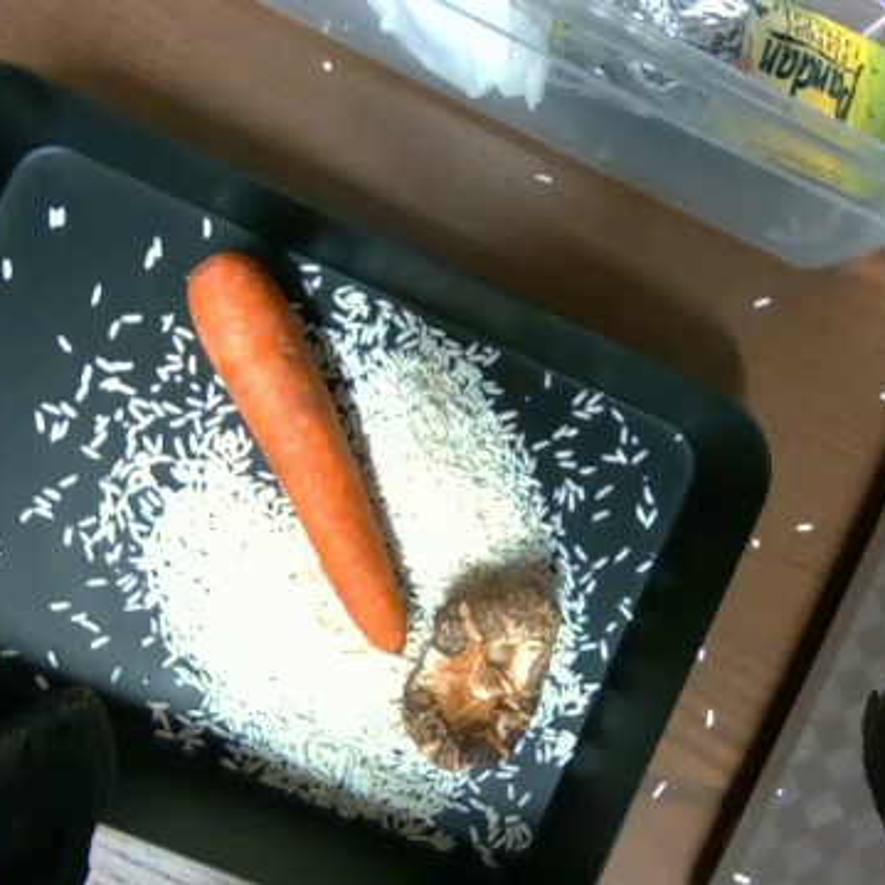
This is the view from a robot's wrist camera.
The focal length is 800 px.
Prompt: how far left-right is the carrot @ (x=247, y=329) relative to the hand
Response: 3 inches to the left

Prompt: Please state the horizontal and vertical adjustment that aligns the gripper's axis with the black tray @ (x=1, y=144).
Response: 6 inches to the left, 2 inches up

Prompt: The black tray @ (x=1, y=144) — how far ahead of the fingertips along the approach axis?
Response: approximately 8 inches

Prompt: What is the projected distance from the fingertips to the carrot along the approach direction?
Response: approximately 6 inches

